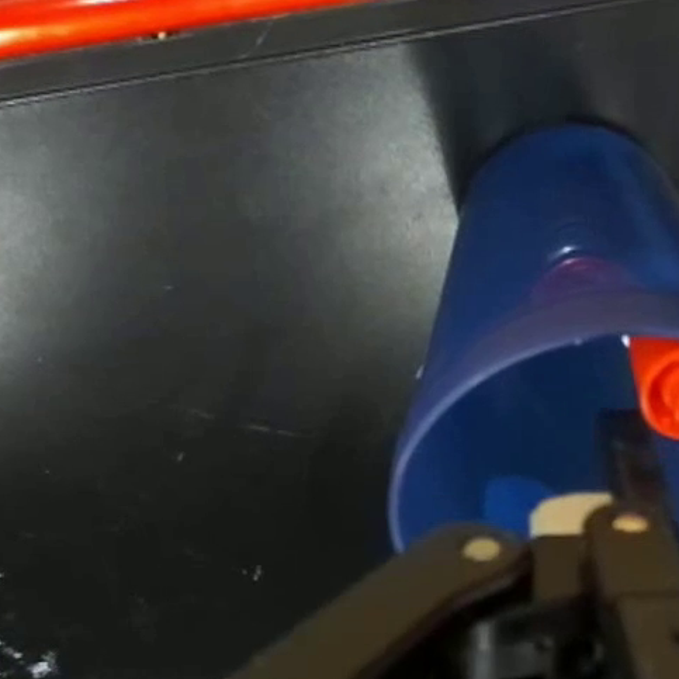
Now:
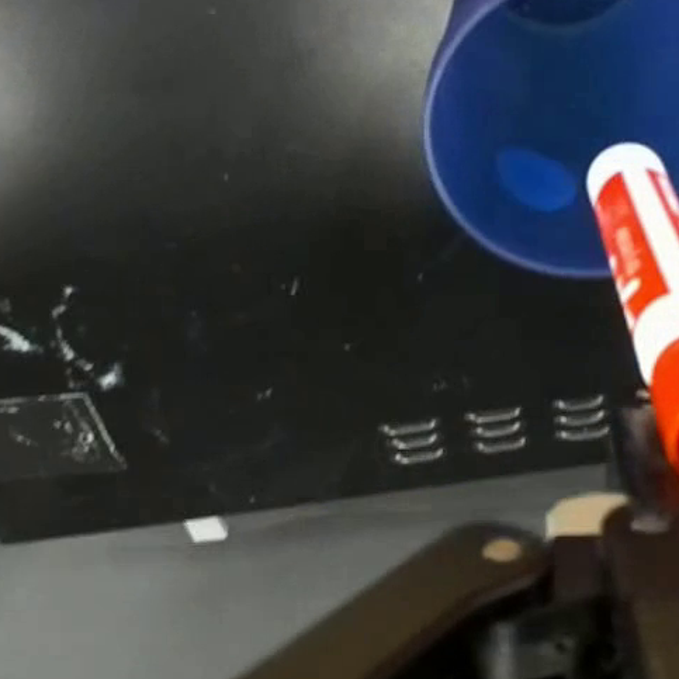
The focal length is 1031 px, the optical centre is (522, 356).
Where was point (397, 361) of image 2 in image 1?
hidden
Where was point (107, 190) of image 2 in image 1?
[44, 470]
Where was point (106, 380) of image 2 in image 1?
[37, 668]
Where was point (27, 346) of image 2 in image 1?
out of view
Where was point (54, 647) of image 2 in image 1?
out of view
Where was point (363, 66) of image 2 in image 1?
[339, 344]
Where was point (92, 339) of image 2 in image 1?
[21, 626]
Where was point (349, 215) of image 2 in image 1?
[322, 497]
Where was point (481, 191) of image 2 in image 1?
hidden
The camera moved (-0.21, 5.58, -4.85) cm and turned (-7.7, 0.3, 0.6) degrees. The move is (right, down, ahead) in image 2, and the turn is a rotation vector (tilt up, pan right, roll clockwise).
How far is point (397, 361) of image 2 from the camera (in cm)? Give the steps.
In image 1: hidden, so can't triangulate
Depth ≈ 45.1 cm
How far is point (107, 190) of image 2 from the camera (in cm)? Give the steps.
In image 1: (44, 470)
Lens distortion: small
Corrected for the turn = (44, 470) rotated by (7.7, -0.3, -0.6) degrees = (41, 336)
Disparity in y = 336 - 190 = 146 px
Pixels from centre = 336 - 356 = -20 px
Depth = (focal length × move down - pixels from centre × move ahead) / disparity = (1031 × 5.58 - (-20) × (-4.85)) / 146 = (5752.98 - 97) / 146 = 5655.98 / 146 = 38.7 cm
